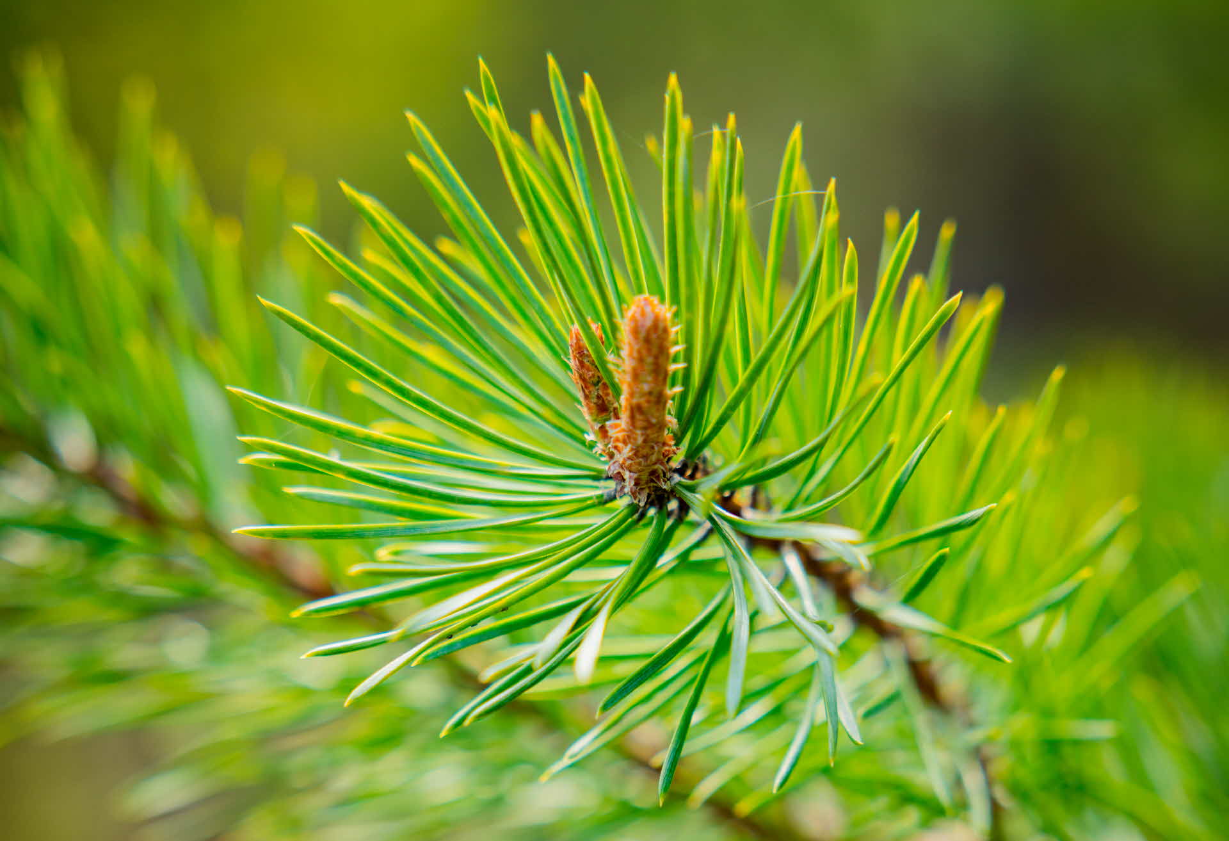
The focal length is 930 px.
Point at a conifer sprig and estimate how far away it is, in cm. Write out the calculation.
Position in the image: (666, 448)
Opposite edges: (267, 306), (1041, 613)
Span in pixels = √((1041 - 267)² + (613 - 306)²) = 833 px
Actual span ≈ 9.5 cm
Distance from the camera = focal length · actual span / span in pixels = 930 · 9.5 / 833 = 10.6 cm
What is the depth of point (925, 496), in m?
0.134
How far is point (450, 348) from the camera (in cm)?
10.6
